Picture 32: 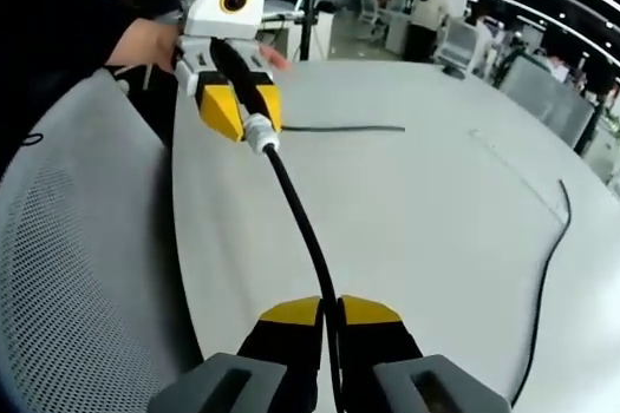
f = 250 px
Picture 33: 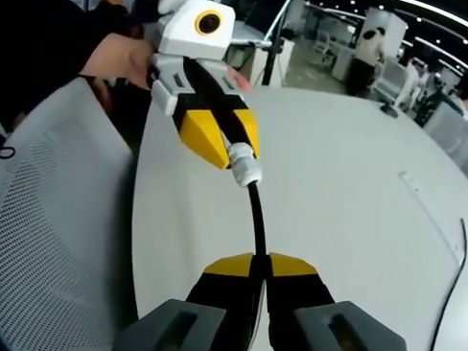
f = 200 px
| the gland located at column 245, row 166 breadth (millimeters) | 19 |
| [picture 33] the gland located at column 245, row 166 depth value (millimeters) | 139 |
